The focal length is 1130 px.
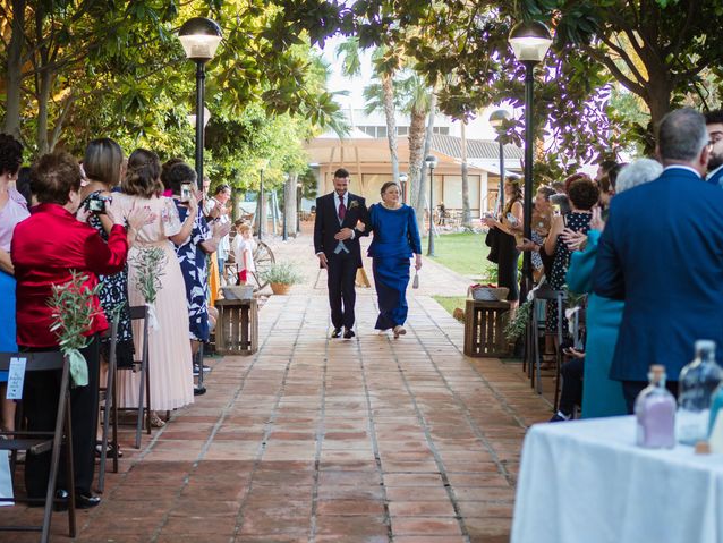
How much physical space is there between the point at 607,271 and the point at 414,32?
2284 cm

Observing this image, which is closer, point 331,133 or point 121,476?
point 121,476

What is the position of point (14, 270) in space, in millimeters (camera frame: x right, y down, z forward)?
(-1881, -6, 6141)

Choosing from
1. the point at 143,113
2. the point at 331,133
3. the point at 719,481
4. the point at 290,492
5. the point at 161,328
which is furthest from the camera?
the point at 331,133

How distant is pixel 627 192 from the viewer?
4524 millimetres

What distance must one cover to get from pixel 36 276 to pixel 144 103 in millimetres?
6925

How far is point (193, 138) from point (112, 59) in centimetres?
1001

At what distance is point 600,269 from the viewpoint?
4594 millimetres

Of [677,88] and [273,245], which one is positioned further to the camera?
[273,245]

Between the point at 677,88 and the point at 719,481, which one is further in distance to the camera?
the point at 677,88

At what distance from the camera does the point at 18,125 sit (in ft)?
34.7

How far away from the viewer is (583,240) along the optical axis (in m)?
6.37

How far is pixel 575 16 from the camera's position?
9.16 metres

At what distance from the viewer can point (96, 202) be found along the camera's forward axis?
19.4ft

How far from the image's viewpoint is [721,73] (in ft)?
37.7

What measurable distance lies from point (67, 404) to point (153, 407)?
2.56m

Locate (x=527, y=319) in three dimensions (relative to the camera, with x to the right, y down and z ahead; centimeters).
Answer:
(162, 46, 1107)

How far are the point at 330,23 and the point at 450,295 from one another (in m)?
10.2

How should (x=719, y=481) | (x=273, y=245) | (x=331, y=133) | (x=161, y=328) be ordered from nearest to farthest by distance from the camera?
1. (x=719, y=481)
2. (x=161, y=328)
3. (x=273, y=245)
4. (x=331, y=133)

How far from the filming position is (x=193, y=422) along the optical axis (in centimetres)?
838

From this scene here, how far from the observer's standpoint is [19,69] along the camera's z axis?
10.8 metres

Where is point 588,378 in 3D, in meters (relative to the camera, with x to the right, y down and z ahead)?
(1.09, 0.51, 5.43)

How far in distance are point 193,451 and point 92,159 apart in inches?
78.3
